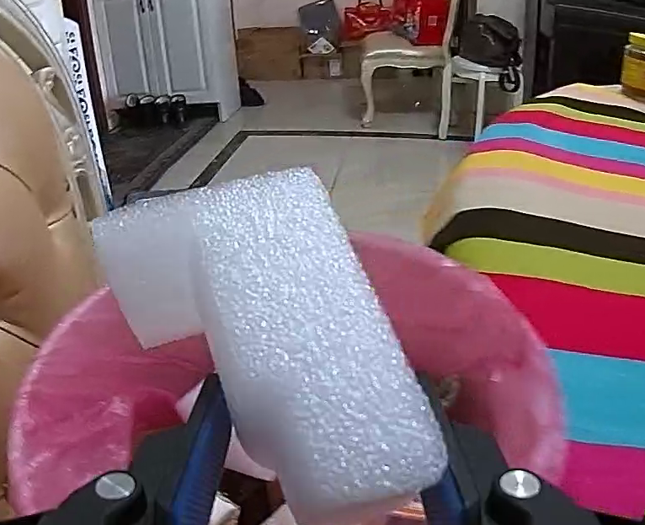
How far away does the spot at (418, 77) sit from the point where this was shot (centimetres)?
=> about 303.8 centimetres
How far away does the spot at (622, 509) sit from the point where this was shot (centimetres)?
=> about 18.0 centimetres
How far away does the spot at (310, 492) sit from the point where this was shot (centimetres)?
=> about 8.7 centimetres
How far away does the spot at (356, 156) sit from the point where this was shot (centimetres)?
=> about 251.3 centimetres
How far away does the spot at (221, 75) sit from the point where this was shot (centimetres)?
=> about 302.0 centimetres
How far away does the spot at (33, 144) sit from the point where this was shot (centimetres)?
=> about 38.3 centimetres
